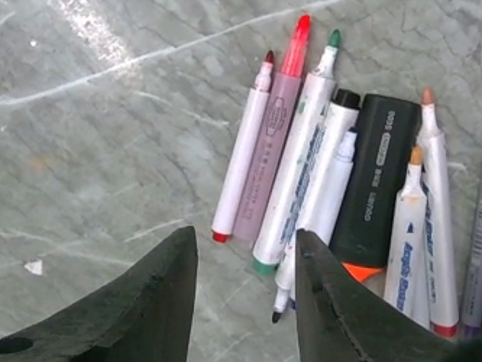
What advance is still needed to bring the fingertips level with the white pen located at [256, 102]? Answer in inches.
3.9 inches

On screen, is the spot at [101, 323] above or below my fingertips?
below

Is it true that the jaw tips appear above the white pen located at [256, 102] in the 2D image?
no

